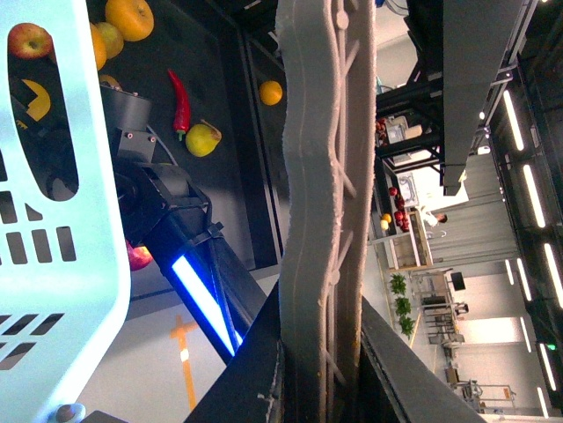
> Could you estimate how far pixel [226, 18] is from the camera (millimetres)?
958 millimetres
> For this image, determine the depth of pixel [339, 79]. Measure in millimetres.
69 millimetres
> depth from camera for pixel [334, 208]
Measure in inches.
3 inches
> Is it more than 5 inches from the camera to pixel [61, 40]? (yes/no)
yes
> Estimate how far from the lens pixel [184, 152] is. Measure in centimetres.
77 centimetres
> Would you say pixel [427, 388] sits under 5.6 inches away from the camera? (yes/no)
yes
